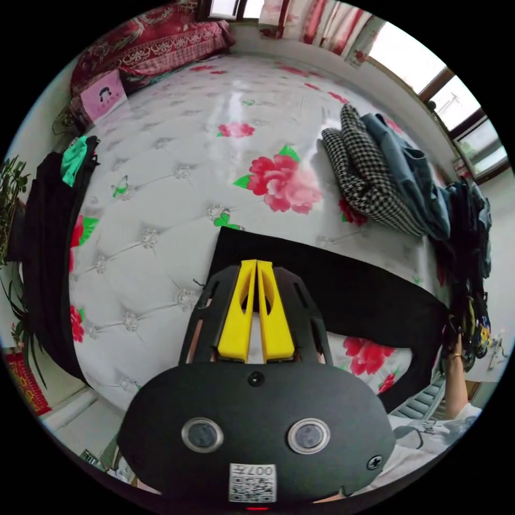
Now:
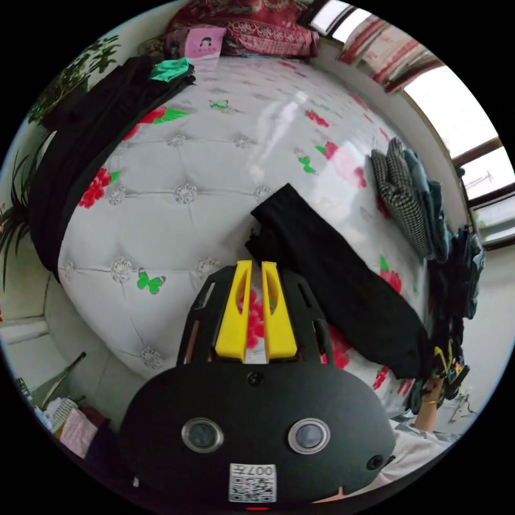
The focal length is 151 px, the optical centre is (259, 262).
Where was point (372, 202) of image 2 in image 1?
[335, 215]
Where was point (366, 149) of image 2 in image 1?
[316, 131]
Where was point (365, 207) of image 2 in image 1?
[323, 233]
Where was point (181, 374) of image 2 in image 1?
on the gripper
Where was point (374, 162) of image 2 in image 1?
[327, 149]
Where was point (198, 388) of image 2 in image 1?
on the gripper
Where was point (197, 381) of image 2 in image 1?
on the gripper
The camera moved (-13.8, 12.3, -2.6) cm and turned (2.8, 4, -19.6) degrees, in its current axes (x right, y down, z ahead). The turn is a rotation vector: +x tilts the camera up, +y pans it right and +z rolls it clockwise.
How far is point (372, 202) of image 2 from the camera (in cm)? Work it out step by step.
Match in image 1: (335, 215)
Lens distortion: too large to triangulate
Depth by eye ≈ 29.8 cm
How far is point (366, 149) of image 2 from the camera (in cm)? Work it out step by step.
Match in image 1: (316, 131)
Lens distortion: too large to triangulate
Depth by eye ≈ 34.7 cm
